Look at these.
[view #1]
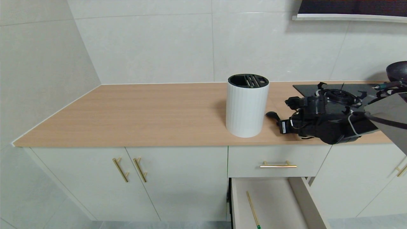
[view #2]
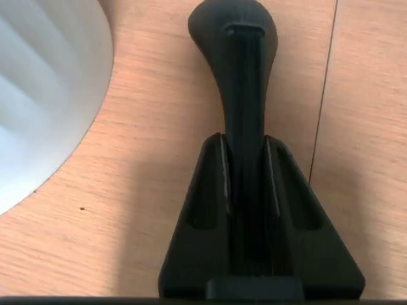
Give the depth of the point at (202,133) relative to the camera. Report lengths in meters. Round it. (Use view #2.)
0.15 m

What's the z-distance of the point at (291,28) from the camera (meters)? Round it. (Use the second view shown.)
0.18 m

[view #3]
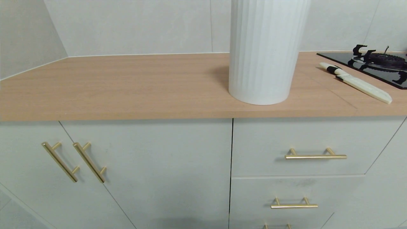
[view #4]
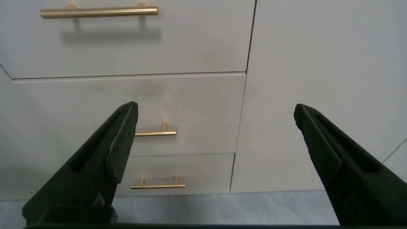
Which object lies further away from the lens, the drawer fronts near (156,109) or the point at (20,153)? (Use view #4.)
The point at (20,153)

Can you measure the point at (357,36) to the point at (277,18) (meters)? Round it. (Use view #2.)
0.05 m

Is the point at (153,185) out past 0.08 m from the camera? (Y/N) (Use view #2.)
Y

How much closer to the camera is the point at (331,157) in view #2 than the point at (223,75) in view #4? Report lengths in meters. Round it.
0.21 m

